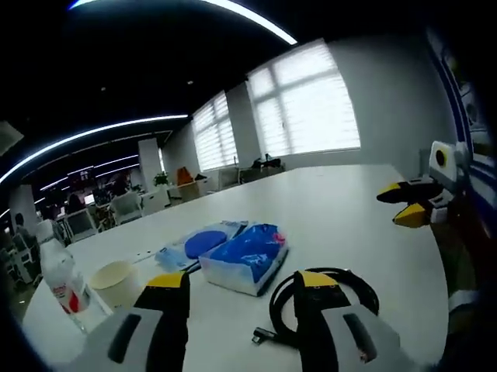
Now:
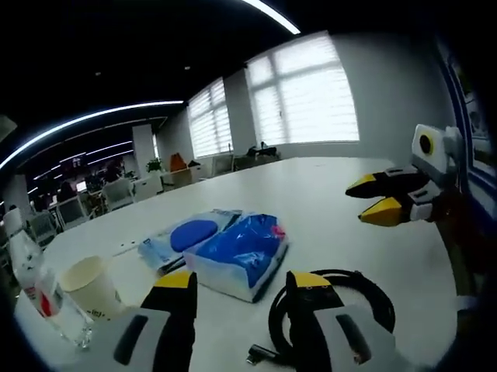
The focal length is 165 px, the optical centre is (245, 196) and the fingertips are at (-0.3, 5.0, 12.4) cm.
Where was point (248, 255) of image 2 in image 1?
[253, 257]
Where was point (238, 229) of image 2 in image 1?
[244, 236]
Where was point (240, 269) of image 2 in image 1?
[246, 267]
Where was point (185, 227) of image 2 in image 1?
[197, 237]
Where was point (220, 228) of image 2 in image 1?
[229, 237]
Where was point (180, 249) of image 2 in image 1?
[194, 255]
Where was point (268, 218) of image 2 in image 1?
[270, 227]
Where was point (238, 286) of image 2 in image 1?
[244, 282]
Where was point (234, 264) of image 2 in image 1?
[241, 264]
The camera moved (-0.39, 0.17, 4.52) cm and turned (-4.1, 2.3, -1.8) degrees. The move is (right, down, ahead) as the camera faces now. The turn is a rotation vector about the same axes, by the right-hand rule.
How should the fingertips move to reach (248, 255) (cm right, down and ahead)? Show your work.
In image 1: (253, 257)
Lens distortion: small
Without the rotation = (253, 257) rotated by (4.1, -2.3, 1.8) degrees = (245, 244)
Disparity in y = 244 − 255 = -11 px
Pixels from centre = 244 − 196 = 48 px
Depth = (focal length × move down − pixels from centre × move ahead) / disparity = (165 × 0.17 − 48 × 4.52) / (-11) = (28.05 − 216.96) / (-11) = -188.91 / (-11) = 17.2 cm
Right of the camera ≈ 0.4 cm
Down from the camera ≈ 6.5 cm
Offset = (right, down, depth) − fingertips = (0.4, 6.5, 17.2) − (-0.3, 5.0, 12.4) = (0.7, 1.5, 4.8) cm
Between the fingers? no
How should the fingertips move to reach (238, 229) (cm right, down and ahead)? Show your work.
In image 1: (244, 236)
Lens distortion: small
Without the rotation = (244, 236) rotated by (4.1, -2.3, 1.8) degrees = (236, 224)
Disparity in y = 224 − 229 = -5 px, too small to triangulate
Depth ≈ 20.9 cm
Right of the camera = (x − centre x) × depth / focal length = (238 − 245) × 20.9 / 165 = -0.9 cm
Down from the camera = (y − centre y) × depth / focal length = (229 − 196) × 20.9 / 165 = 4.2 cm
Offset = (right, down, depth) − fingertips = (-0.9, 4.2, 20.9) − (-0.3, 5.0, 12.4) = (-0.6, -0.8, 8.5) cm
Between the fingers? no
